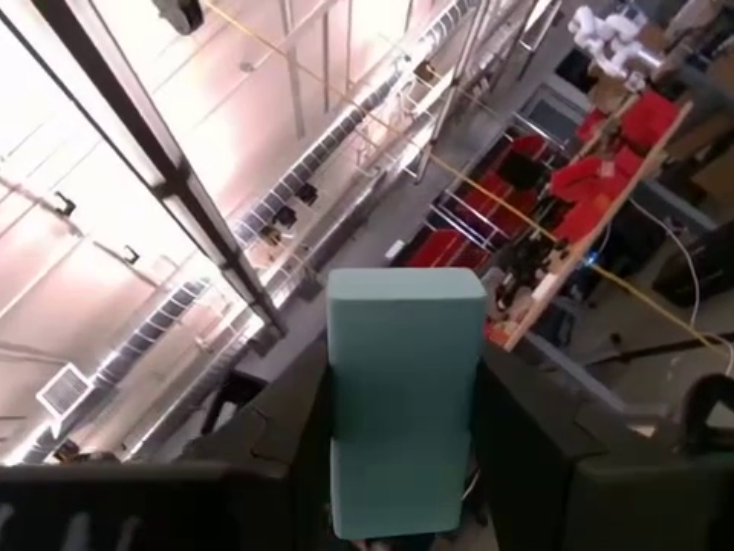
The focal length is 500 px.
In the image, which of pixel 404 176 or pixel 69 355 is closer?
pixel 69 355

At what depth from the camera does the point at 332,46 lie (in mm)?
3728

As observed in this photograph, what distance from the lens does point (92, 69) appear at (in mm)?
1397

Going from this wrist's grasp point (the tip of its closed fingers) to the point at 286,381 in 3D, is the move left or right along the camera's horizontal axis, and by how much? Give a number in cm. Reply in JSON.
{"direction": "left", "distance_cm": 1.9}

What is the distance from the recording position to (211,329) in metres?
4.581

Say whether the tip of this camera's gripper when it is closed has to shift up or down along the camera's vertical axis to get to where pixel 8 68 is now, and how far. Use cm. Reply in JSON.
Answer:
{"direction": "up", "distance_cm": 88.6}

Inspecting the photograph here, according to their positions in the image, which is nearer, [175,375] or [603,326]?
[603,326]

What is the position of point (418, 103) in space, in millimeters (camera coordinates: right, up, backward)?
(491, 1669, -4882)

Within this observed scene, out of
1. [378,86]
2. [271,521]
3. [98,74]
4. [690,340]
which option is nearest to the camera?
[271,521]

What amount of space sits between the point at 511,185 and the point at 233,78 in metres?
2.436

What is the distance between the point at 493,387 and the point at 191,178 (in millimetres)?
2275

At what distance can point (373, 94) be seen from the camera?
14.357 feet

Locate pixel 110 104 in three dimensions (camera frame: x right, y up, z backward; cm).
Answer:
(-80.9, 53.9, -153.2)

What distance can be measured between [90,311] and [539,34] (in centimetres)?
503.8

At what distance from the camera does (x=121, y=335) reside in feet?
11.850

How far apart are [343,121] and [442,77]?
135.7 cm

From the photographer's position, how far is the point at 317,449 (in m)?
0.080

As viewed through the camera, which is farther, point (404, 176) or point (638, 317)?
point (404, 176)

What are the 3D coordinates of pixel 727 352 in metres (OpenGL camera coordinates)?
(1.593, -0.343, -2.268)

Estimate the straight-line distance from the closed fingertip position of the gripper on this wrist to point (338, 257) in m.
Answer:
4.795

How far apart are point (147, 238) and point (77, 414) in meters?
1.394

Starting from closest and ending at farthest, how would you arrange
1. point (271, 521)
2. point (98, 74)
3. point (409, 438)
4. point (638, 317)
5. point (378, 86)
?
point (271, 521) → point (409, 438) → point (98, 74) → point (638, 317) → point (378, 86)

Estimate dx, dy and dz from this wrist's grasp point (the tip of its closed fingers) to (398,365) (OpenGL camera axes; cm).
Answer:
(0.1, 0.2, 1.3)

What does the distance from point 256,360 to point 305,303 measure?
728mm

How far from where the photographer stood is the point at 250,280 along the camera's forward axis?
368.6 cm

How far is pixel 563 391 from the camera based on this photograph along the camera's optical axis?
82mm

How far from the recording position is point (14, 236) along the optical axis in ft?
8.456
